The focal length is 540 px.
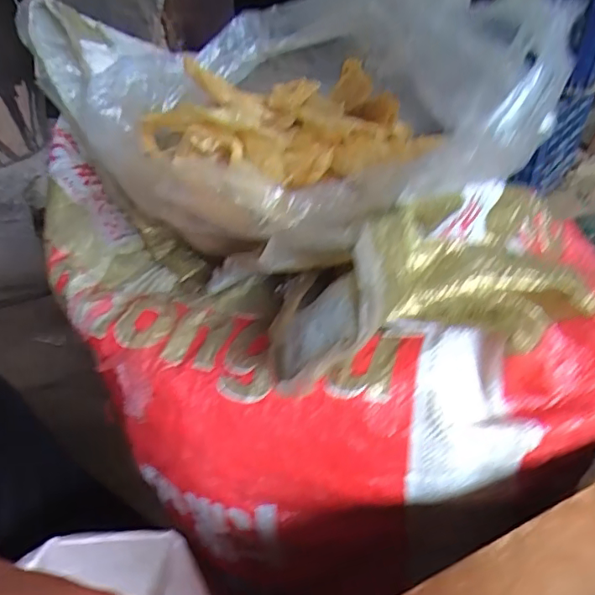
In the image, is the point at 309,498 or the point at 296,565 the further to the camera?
the point at 296,565

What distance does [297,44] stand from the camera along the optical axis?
378mm

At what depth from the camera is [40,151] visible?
110.5 cm

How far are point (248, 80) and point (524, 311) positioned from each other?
10.09 inches

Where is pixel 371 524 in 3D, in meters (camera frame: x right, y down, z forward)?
(0.044, 0.136, 0.320)

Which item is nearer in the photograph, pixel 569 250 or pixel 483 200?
pixel 483 200

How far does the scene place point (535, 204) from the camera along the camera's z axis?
0.322m

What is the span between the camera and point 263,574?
0.352m

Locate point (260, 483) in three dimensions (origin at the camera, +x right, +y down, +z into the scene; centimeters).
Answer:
(-2.1, 10.6, 30.5)

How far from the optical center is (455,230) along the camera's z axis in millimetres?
282

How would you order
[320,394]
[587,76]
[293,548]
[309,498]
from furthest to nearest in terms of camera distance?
1. [587,76]
2. [293,548]
3. [309,498]
4. [320,394]

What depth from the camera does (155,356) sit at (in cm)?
31.6

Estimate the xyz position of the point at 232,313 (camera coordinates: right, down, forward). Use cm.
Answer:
(-4.0, 1.0, 32.6)

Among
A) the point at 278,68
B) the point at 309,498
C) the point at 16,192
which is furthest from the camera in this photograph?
the point at 16,192

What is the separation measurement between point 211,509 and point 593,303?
0.796ft

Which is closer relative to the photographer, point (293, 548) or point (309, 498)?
point (309, 498)

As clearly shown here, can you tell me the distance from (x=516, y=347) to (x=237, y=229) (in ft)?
0.486

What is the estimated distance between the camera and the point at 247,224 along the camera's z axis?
0.268 m

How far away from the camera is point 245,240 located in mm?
276

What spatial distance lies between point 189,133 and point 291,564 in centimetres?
28.0

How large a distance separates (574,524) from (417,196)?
162 millimetres

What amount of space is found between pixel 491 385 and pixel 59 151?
35.9 centimetres

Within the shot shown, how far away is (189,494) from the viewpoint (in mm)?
337
